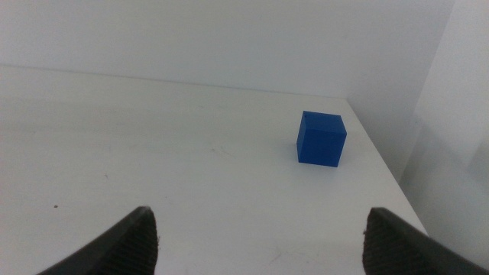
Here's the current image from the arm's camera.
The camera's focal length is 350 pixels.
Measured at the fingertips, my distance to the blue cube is 327 millimeters.
